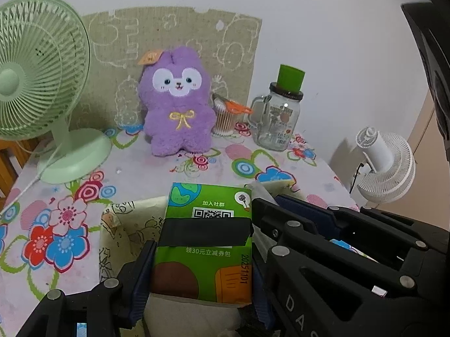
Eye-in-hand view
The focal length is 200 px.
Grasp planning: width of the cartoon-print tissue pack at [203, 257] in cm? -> 4.9
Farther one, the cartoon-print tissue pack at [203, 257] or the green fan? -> green fan
